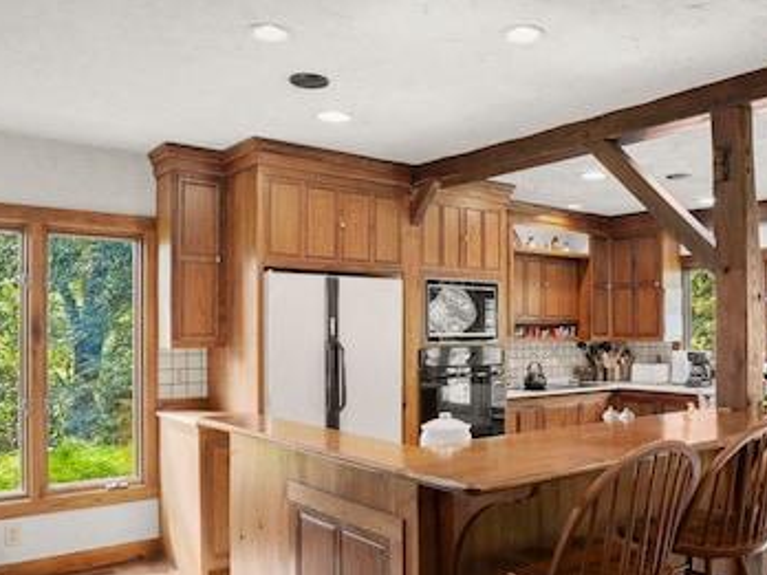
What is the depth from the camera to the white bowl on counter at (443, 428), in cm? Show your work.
Opposite edges: (419, 434), (472, 434)
True span parallel to the image plane ≈ 17.5 cm
Span in pixels = 472 - 419 = 53 px
Focal length ≈ 760 px
Distance = focal length · true span / span in pixels = 760 · 17.5 / 53 = 250.9 cm
